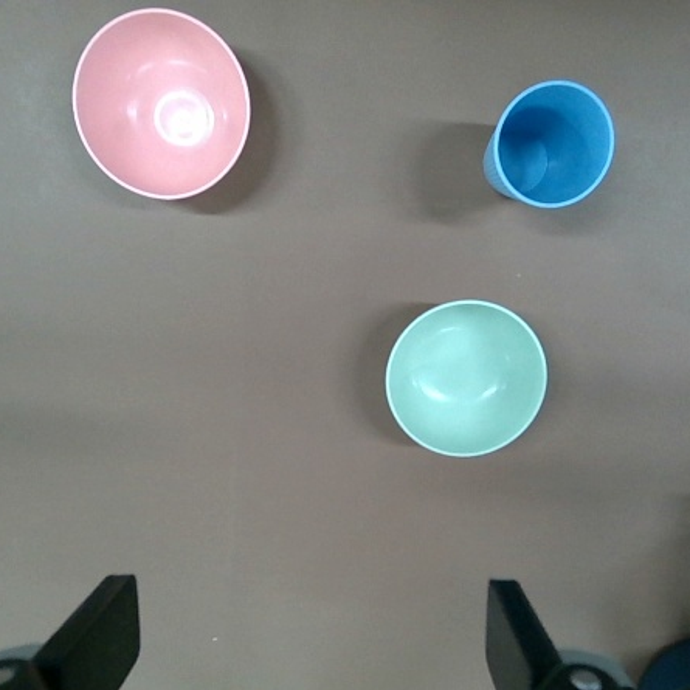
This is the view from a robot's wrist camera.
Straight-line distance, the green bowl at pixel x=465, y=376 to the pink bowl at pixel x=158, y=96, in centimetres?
I get 35.3 centimetres.
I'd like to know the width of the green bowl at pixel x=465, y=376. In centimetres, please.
It's about 13.4 centimetres across.
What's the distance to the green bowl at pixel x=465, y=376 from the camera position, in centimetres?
55.0 centimetres.
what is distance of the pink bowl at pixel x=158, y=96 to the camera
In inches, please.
Approximately 19.2 inches.
